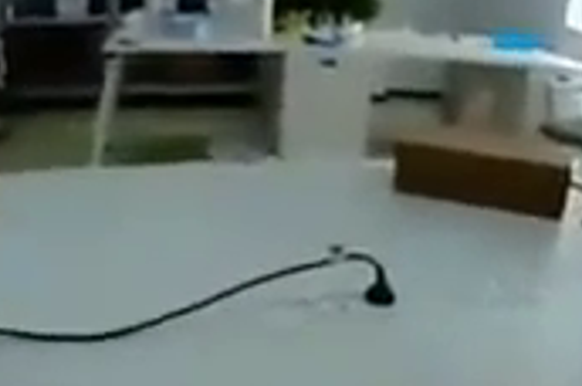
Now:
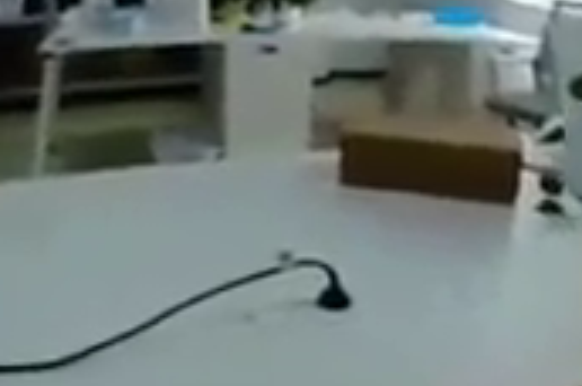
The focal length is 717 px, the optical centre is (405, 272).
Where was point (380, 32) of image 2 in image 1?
[439, 52]
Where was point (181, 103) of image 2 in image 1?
[238, 111]
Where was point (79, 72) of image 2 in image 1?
[139, 74]
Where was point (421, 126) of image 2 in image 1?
[473, 140]
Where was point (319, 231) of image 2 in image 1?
[369, 230]
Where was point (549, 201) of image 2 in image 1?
out of view
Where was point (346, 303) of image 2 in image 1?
[391, 298]
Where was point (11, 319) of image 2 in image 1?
[67, 293]
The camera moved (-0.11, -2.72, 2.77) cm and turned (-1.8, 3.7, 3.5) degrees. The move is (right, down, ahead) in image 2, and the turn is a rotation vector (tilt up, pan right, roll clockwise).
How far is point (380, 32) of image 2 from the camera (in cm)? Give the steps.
In image 1: (439, 52)
Lens distortion: too large to triangulate
Depth ≈ 363.3 cm
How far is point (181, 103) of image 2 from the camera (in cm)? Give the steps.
In image 1: (238, 111)
Lens distortion: too large to triangulate
Depth ≈ 486.4 cm
